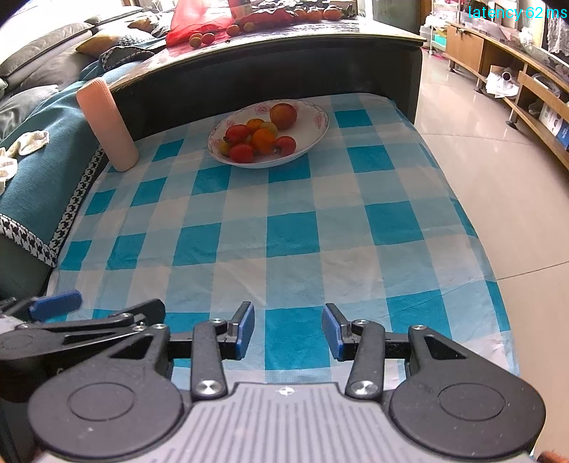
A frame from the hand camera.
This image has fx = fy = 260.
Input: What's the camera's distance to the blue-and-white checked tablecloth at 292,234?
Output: Estimated at 28.6 centimetres.
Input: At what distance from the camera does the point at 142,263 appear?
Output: About 29.5 centimetres from the camera.
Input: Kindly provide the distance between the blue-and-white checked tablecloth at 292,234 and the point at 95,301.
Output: It comes to 26.5 centimetres.
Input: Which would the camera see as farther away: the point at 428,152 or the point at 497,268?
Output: The point at 497,268, it's more distant.
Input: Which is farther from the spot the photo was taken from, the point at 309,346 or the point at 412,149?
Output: Farther: the point at 412,149
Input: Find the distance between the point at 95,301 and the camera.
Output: Around 27.2 centimetres.
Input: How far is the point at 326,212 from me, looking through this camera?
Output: 29.6 centimetres from the camera.
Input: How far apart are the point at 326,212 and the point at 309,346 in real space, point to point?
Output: I get 15.1 centimetres.
